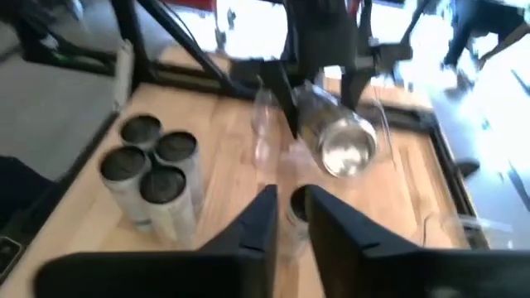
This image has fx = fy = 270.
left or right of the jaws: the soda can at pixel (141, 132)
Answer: Left.
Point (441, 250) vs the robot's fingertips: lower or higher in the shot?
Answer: Lower.
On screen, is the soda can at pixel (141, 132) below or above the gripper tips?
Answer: Above.
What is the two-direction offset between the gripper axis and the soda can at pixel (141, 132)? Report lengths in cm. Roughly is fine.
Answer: 18 centimeters to the left, 5 centimeters down.
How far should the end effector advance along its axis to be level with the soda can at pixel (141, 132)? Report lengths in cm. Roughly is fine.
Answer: 25 centimeters.
